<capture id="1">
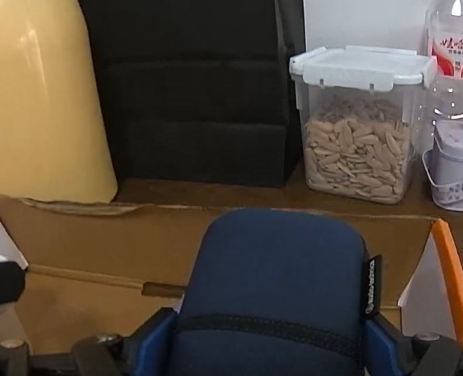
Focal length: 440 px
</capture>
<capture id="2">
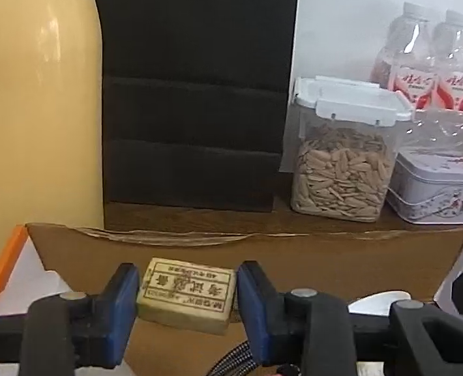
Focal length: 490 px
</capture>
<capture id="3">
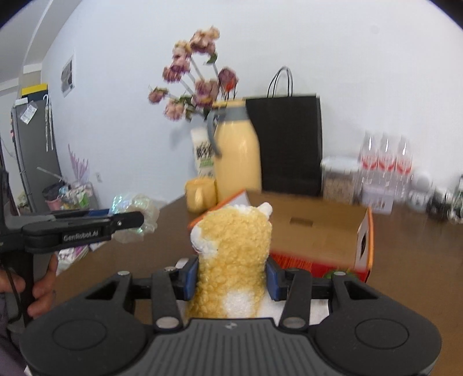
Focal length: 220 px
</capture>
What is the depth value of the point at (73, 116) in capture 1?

About 14.7 in from the camera.

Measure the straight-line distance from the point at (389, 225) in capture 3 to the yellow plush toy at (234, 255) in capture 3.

21.1 in or so.

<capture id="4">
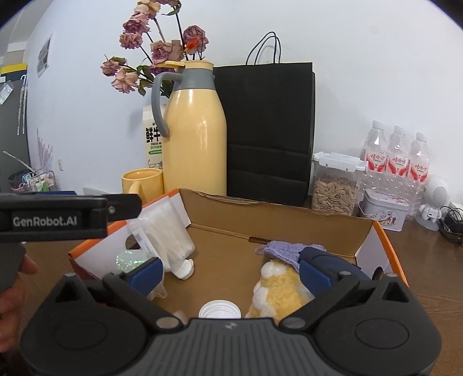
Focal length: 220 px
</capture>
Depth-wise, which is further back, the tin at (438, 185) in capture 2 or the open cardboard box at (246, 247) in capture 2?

The tin is farther.

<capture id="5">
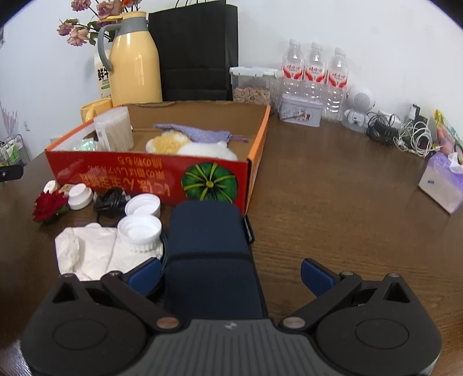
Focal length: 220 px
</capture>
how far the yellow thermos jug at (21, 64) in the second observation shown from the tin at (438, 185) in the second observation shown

About 16.5 in apart.

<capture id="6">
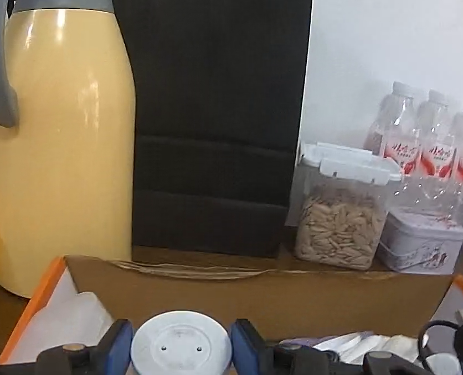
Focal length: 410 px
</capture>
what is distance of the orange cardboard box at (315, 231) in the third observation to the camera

The orange cardboard box at (315, 231) in the third observation sits about 18.9 in away.

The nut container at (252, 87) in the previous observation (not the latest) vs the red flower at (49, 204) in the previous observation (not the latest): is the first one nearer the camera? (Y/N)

N

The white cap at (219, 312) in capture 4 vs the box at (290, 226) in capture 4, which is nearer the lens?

I'd say the white cap.

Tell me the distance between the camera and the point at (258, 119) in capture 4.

Roughly 17.9 in.

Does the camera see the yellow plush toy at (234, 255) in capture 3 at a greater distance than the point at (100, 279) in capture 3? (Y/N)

N

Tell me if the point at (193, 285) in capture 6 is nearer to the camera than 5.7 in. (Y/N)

N

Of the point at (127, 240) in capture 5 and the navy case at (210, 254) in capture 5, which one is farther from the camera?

That would be the point at (127, 240) in capture 5.

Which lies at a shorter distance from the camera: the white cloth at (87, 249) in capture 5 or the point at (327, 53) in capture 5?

It's the white cloth at (87, 249) in capture 5.

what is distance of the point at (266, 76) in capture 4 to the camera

About 16.2 in.

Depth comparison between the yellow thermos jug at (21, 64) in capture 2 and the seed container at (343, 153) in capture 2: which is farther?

The seed container, it's more distant.

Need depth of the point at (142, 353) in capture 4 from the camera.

Maybe 1.6 in.

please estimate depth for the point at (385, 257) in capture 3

The camera is 14.0 in from the point at (385, 257) in capture 3.

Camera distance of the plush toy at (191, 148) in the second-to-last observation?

It's roughly 9.9 in from the lens.

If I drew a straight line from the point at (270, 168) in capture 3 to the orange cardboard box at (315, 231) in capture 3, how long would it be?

~11.6 in

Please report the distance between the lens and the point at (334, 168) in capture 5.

Roughly 13.1 in from the viewpoint.

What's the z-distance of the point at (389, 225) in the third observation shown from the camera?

Depth: 18.1 in.

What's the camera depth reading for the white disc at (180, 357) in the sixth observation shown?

The camera is 4.8 in from the white disc at (180, 357) in the sixth observation shown.

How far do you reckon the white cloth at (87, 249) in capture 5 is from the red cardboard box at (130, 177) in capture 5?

Straight line: 4.1 in.

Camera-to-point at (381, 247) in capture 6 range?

About 20.0 in from the camera.

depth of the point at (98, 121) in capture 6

I'd say 12.5 in.

